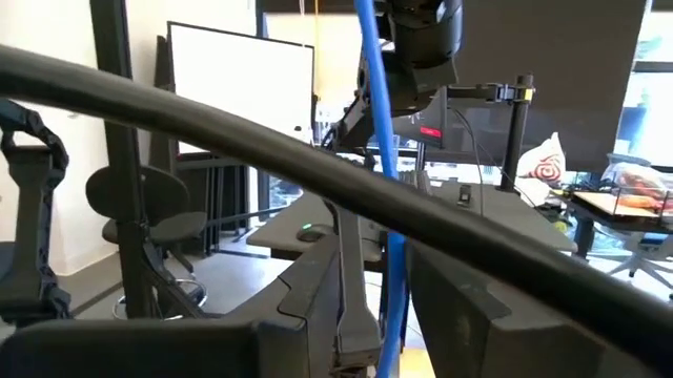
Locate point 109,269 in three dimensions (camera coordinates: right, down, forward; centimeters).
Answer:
(-172.5, 59.1, 248.5)

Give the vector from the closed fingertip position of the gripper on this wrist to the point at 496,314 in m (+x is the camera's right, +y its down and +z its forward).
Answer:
(0.016, 0.003, -0.050)

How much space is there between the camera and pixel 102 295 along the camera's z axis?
2.16 metres

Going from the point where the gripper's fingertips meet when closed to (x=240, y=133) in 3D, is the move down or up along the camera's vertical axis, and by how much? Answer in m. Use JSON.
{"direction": "up", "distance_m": 0.027}

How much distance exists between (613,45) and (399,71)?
328.7 centimetres

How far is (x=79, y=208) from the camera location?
93.87 inches

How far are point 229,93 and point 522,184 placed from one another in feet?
7.65

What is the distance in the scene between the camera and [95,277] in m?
2.36

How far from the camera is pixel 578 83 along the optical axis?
273.5cm

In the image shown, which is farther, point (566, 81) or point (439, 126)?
point (566, 81)

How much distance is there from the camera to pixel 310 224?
0.96m

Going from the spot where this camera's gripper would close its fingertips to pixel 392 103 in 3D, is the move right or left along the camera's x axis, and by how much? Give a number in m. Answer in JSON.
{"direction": "right", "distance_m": 0.040}

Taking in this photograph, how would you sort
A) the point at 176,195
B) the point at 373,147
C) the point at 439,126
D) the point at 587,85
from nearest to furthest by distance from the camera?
1. the point at 373,147
2. the point at 439,126
3. the point at 176,195
4. the point at 587,85

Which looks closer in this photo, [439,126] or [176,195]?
[439,126]

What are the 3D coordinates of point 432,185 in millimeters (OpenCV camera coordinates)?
(310, -15, 1169)

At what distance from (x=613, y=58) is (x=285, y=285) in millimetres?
3535

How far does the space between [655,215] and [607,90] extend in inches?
62.18

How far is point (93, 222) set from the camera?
2.48 m

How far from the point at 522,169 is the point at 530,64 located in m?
0.89

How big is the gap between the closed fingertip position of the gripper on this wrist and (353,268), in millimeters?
437

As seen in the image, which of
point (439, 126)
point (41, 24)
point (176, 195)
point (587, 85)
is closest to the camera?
point (439, 126)

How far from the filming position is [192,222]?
1.80 metres

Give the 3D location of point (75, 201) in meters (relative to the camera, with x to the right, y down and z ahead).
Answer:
(-1.877, 0.080, 2.350)

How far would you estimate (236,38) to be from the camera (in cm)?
251.8

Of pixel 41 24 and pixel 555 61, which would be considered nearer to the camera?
pixel 41 24

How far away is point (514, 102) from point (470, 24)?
2054 mm

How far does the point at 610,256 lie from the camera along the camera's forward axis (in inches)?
109.78
